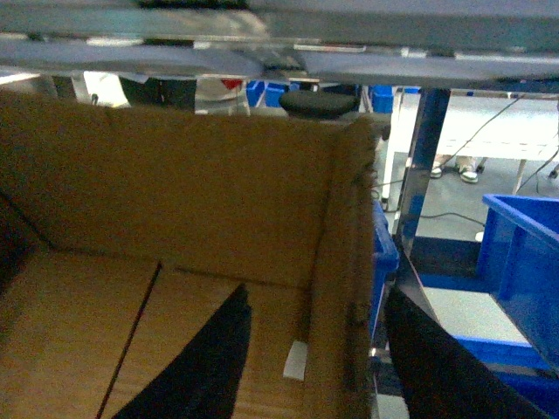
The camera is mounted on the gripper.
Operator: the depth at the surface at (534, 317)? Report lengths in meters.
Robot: Around 0.535 m.
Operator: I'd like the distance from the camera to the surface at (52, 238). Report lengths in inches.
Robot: About 13.2 in from the camera.
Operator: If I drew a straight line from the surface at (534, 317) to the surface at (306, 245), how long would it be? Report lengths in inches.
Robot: Estimated: 18.6 in.
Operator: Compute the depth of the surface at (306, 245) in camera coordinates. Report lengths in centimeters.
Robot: That's 27.0 cm.
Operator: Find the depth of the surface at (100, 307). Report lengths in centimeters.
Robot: About 31.7 cm.
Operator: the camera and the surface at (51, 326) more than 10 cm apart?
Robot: Yes
